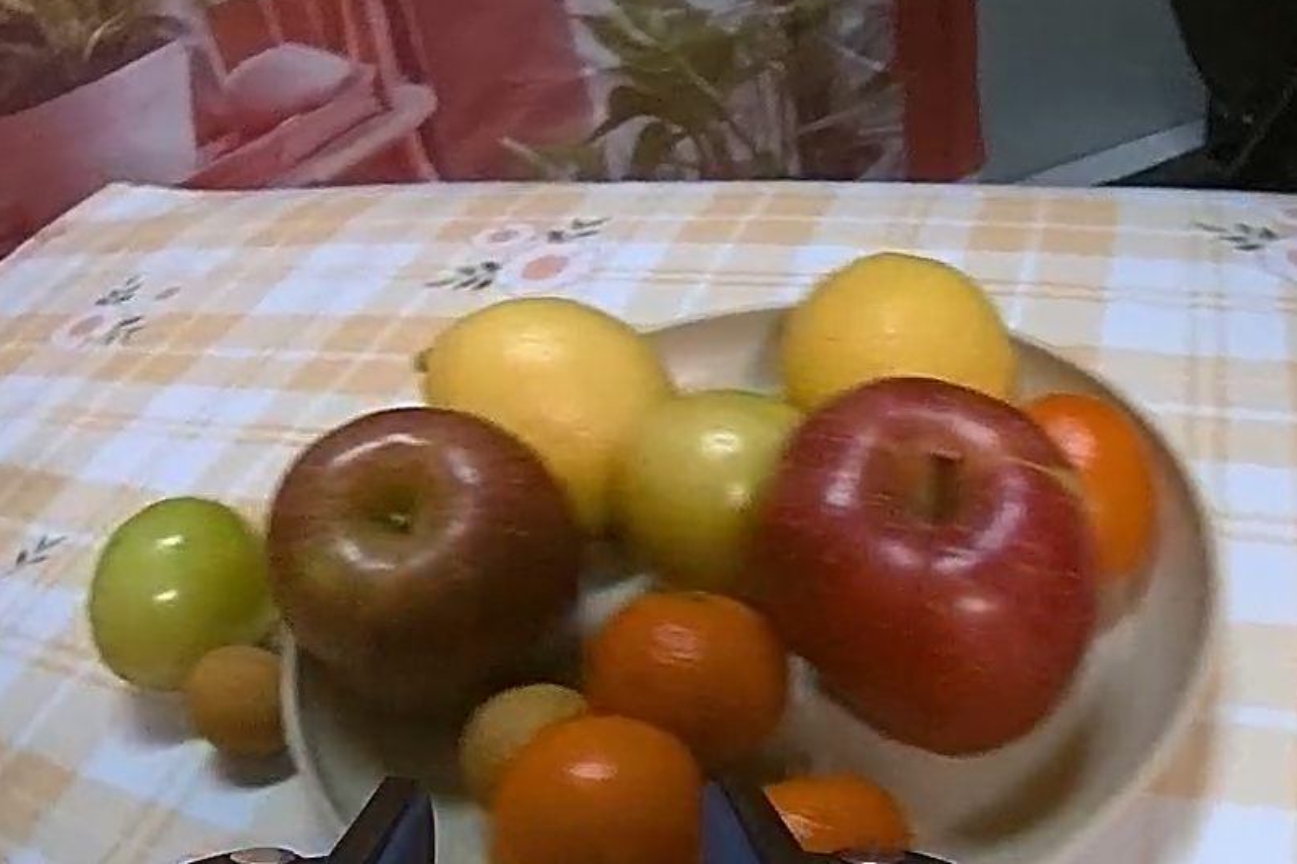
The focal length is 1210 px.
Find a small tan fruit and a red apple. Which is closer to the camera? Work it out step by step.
Small tan fruit: at (235, 676), depth: about 26.0 cm
Red apple: at (921, 551), depth: about 18.9 cm
Comparison: 18.9 < 26.0
Closer to the camera: red apple
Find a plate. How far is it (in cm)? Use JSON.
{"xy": [1020, 816], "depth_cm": 20.2}
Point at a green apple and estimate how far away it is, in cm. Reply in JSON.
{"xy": [182, 574], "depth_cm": 27.2}
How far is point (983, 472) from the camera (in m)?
0.193
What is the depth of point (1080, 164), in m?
1.381
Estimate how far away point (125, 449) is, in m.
0.400
